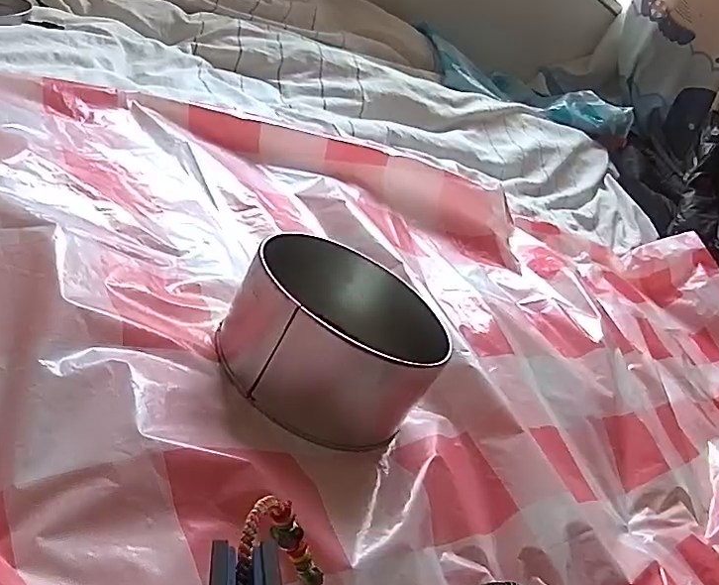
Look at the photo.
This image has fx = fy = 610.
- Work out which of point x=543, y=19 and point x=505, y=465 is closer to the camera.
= point x=505, y=465
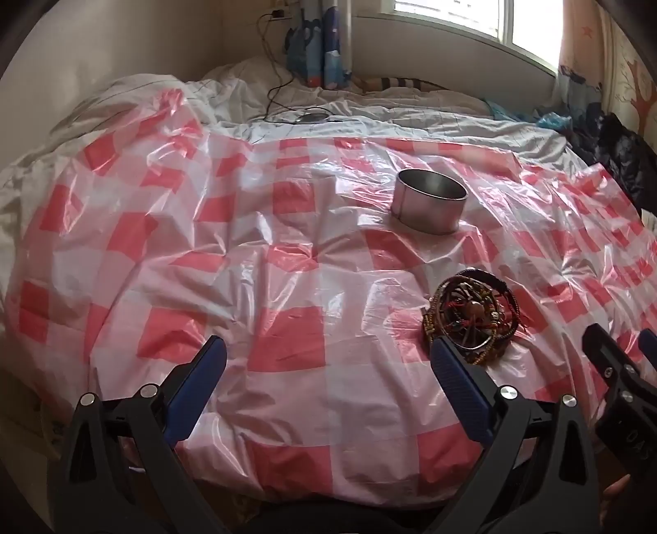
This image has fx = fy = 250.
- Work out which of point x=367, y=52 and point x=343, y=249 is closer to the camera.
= point x=343, y=249
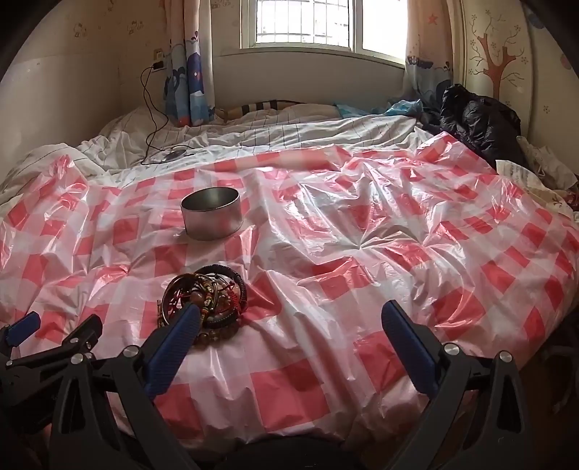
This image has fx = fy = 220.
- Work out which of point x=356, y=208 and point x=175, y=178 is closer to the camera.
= point x=356, y=208
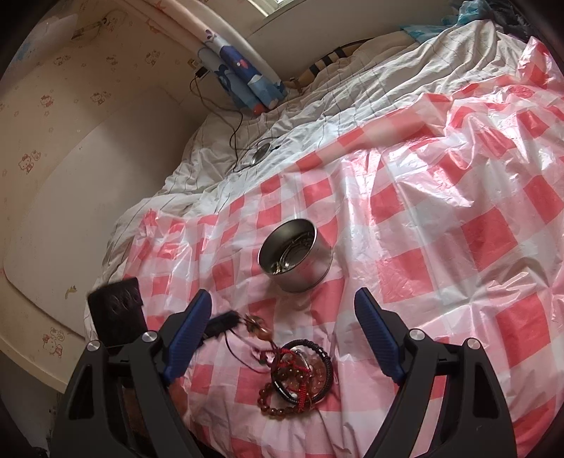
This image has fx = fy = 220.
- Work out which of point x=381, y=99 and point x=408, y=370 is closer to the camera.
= point x=408, y=370
